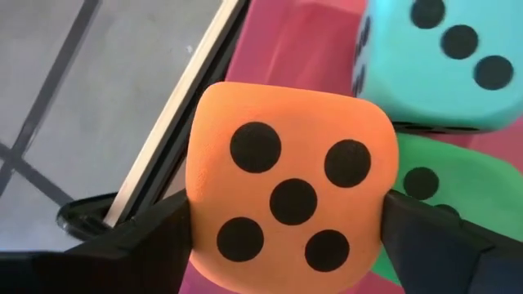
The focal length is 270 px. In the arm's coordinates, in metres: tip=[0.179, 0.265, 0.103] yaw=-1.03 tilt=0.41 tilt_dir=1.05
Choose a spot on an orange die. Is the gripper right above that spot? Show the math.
Orange die: pixel (285, 200)
Where the gripper would land: (288, 195)
Gap right in the picture: about 0.001 m
Gap up in the picture: about 0.000 m
Picture right, in the arm's axes = (cos(yaw), sin(yaw)) = (cos(-1.03), sin(-1.03)) = (0.515, -0.857)
Picture up, in the arm's axes = (-sin(yaw), cos(yaw)) = (0.857, 0.515)
Move = gap right * picture right + gap up * picture up = 0.001 * (0.515, -0.857) + 0.000 * (0.857, 0.515) = (0.001, -0.001) m
Target = tip + move = (0.179, 0.265) + (0.001, -0.001) = (0.180, 0.264) m
Length of the move = sqrt(0.001^2 + (-0.001)^2) = 0.001 m
Lined up (within 0.02 m)? 0.001 < 0.02, so yes
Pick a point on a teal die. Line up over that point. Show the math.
Teal die: pixel (438, 60)
Where the gripper would land: (288, 195)
Gap right in the picture: about 0.072 m
Gap up in the picture: about 0.063 m
Picture right, in the arm's axes = (cos(yaw), sin(yaw)) = (cos(-1.03), sin(-1.03)) = (0.515, -0.857)
Picture up, in the arm's axes = (-sin(yaw), cos(yaw)) = (0.857, 0.515)
Move = gap right * picture right + gap up * picture up = 0.072 * (0.515, -0.857) + 0.063 * (0.857, 0.515) = (0.091, -0.029) m
Target = tip + move = (0.179, 0.265) + (0.091, -0.029) = (0.270, 0.236) m
Length of the move = sqrt(0.091^2 + (-0.029)^2) = 0.096 m
Lined up to begin with (within 0.02 m)? 0.096 >= 0.02, so no
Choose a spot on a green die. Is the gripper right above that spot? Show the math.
Green die: pixel (442, 192)
Where the gripper would land: (288, 195)
Gap right in the picture: about 0.073 m
Gap up in the picture: about -0.002 m
Picture right, in the arm's axes = (cos(yaw), sin(yaw)) = (cos(-1.03), sin(-1.03)) = (0.515, -0.857)
Picture up, in the arm's axes = (-sin(yaw), cos(yaw)) = (0.857, 0.515)
Move = gap right * picture right + gap up * picture up = 0.073 * (0.515, -0.857) + (-0.002) * (0.857, 0.515) = (0.036, -0.064) m
Target = tip + move = (0.179, 0.265) + (0.036, -0.064) = (0.215, 0.201) m
Length of the move = sqrt(0.036^2 + (-0.064)^2) = 0.073 m
Lined up (within 0.02 m)? 0.073 >= 0.02, so no
